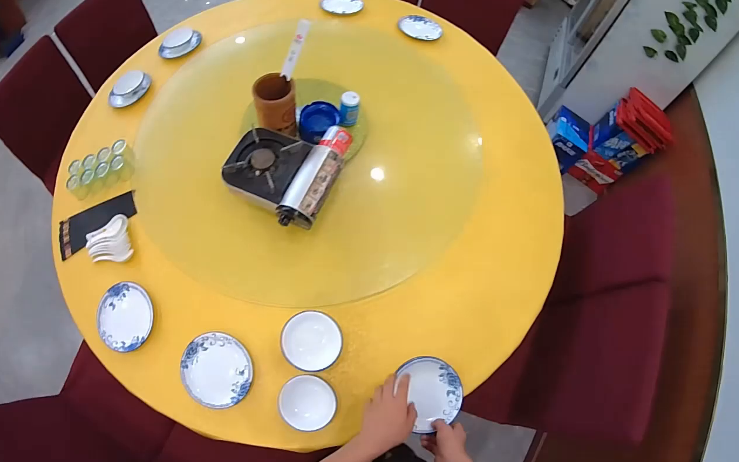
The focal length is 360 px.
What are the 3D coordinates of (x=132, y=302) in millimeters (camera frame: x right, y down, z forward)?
(-539, 152, 685)

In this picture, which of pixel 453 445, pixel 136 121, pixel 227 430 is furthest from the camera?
pixel 136 121

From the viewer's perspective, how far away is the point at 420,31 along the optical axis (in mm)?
1160

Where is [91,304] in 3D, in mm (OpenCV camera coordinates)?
(-664, 158, 662)

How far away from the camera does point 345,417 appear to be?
674mm

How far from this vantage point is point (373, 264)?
31.42 inches

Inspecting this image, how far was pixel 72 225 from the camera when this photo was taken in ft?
2.432

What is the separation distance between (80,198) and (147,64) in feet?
1.782

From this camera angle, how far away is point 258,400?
0.661 meters

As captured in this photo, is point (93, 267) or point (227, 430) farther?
point (93, 267)

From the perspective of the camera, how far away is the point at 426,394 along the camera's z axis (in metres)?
0.689

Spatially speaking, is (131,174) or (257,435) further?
(131,174)

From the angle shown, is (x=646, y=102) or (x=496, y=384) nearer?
(x=496, y=384)

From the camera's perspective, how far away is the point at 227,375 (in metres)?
0.669

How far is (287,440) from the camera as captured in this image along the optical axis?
641 mm

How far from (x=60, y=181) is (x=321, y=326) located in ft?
2.954

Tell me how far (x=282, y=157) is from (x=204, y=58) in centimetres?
62.1

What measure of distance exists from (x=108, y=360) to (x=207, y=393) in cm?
25.9

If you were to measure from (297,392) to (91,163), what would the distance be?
816 millimetres

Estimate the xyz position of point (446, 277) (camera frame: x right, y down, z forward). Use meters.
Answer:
(0.173, 0.103, 0.792)

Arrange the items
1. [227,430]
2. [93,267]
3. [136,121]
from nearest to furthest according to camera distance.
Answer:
[227,430] < [93,267] < [136,121]

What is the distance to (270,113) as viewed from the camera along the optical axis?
30.12 inches

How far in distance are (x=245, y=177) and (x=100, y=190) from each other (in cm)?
47.3
